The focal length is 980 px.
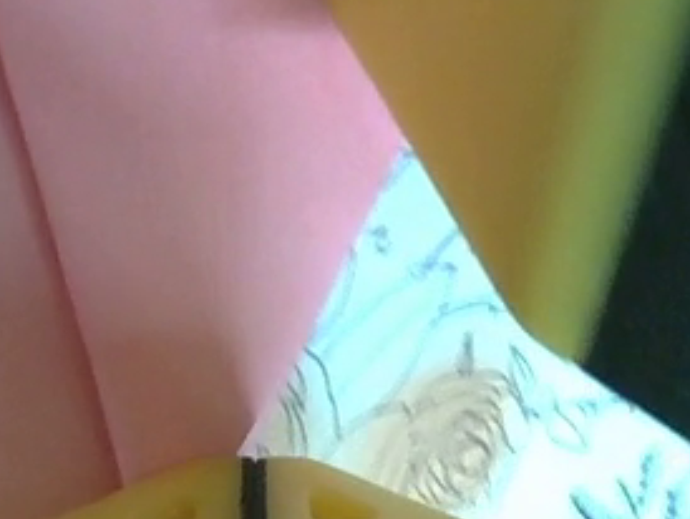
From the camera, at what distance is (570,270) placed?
66 millimetres

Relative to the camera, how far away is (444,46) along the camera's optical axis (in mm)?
69

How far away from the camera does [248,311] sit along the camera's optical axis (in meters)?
0.096

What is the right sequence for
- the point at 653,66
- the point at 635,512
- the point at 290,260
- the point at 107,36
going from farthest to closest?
the point at 635,512 → the point at 290,260 → the point at 107,36 → the point at 653,66

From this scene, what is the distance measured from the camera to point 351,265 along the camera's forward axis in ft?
0.337

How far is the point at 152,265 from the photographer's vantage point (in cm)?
8.6

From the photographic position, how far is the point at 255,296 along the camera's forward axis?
0.313 feet

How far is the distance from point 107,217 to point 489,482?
0.237ft

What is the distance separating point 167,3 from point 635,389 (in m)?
0.045

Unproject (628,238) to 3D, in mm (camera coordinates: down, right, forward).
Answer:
(-1, 17, 62)

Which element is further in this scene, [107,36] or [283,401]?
[283,401]

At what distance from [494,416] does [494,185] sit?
0.217 feet

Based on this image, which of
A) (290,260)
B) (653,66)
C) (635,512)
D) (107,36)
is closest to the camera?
(653,66)

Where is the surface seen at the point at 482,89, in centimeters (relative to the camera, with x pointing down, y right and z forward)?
(-1.1, 0.9, 6.6)

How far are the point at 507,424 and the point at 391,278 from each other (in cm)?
3.4

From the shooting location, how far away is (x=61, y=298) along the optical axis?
0.082 meters

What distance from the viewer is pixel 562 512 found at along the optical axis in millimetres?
148

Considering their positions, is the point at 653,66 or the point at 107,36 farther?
the point at 107,36

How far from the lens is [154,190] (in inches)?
3.28

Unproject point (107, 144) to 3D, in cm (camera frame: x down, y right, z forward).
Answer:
(-0.9, -2.0, 7.9)

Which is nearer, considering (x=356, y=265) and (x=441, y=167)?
(x=441, y=167)

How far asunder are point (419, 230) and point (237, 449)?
0.098 feet

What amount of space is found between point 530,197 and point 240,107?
31 millimetres
